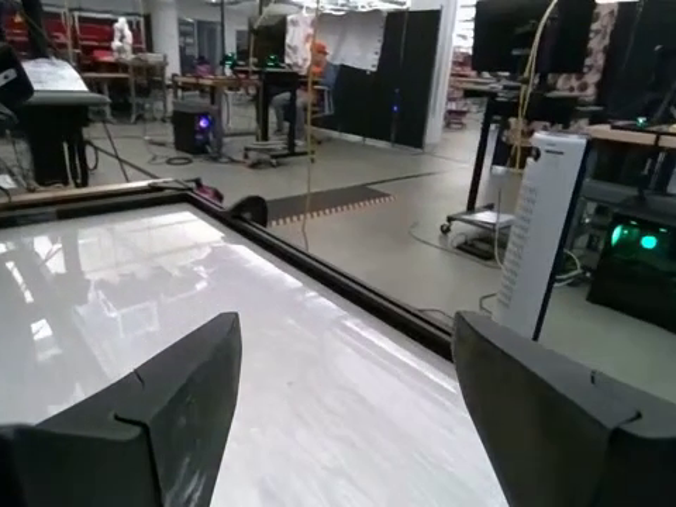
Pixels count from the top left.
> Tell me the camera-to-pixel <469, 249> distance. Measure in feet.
9.6 ft.
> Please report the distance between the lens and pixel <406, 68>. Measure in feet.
17.3 ft.
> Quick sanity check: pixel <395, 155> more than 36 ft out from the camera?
No.
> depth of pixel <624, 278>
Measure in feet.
7.6 ft.
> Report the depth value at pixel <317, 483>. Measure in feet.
0.9 ft.
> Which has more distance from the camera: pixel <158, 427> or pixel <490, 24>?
Pixel <490, 24>.
